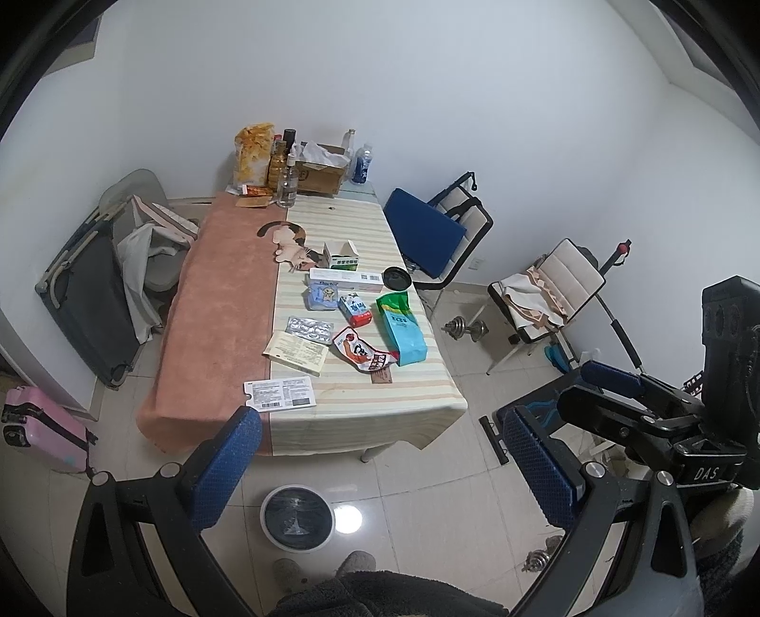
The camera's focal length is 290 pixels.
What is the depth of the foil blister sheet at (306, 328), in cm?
74.7
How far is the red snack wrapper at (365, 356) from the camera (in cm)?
70.6
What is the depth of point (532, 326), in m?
1.53
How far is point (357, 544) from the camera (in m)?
0.97
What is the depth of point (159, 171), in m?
1.03
